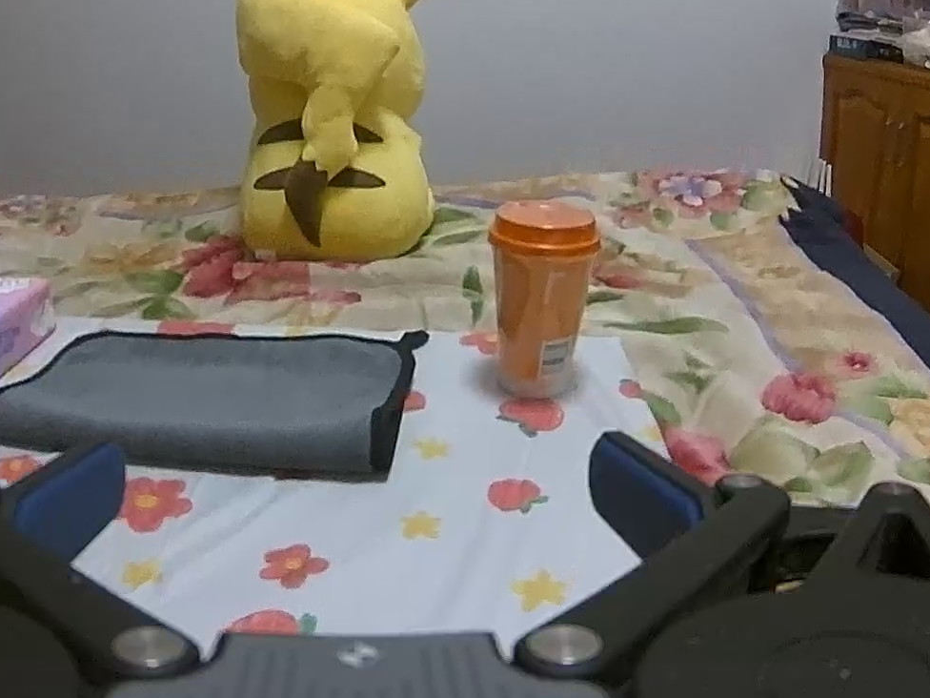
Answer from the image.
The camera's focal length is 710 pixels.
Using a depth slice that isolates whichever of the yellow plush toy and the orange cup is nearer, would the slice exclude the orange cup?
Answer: no
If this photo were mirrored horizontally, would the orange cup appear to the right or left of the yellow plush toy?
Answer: left
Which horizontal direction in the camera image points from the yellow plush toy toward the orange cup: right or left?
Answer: right
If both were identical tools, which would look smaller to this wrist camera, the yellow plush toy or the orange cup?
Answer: the yellow plush toy
